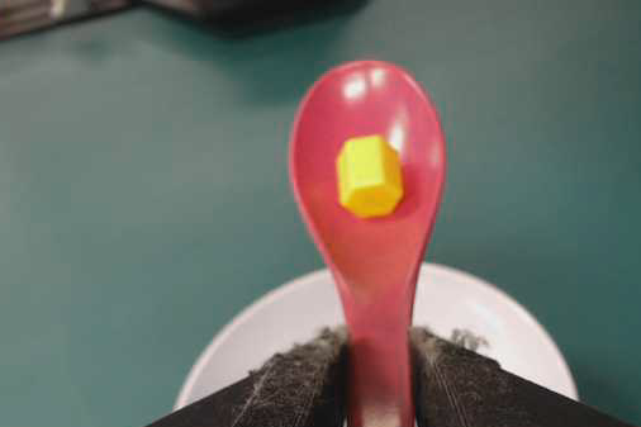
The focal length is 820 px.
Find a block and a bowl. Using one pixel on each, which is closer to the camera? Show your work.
Block: pixel (371, 175), depth ~ 15.3 cm
Bowl: pixel (495, 323), depth ~ 33.0 cm
Depths: 15.3 < 33.0
Closer: block
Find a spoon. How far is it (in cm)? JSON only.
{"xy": [373, 228], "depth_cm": 15.8}
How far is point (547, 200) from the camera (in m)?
0.429
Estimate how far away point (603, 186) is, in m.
0.429
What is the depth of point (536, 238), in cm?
41.6
